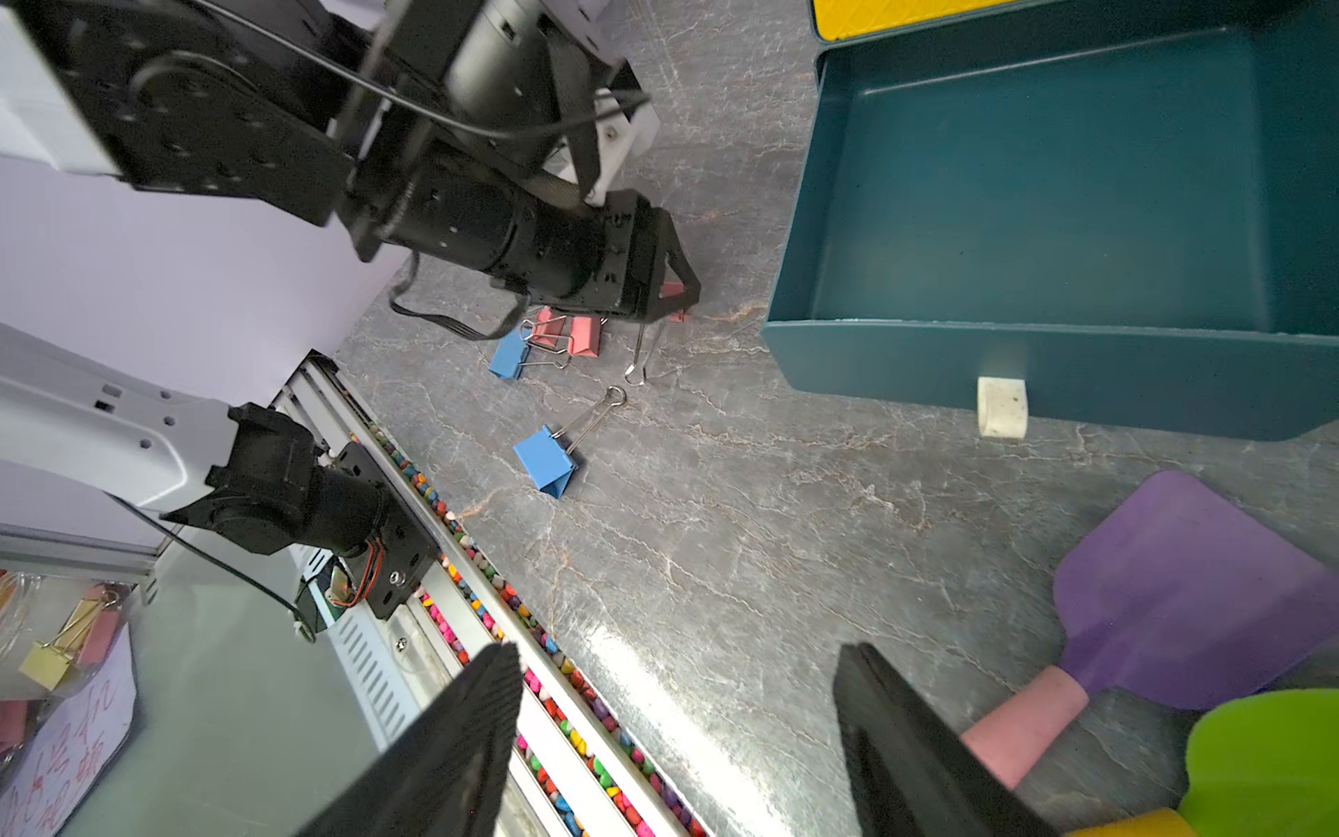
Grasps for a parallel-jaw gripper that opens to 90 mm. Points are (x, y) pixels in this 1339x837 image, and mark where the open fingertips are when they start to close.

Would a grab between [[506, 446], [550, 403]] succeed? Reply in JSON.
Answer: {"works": false, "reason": "misses"}

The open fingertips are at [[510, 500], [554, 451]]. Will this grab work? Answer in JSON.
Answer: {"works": false, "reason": "finger_hits_object"}

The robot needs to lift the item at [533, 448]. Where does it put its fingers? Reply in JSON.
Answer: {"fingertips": [[529, 486], [575, 438]]}

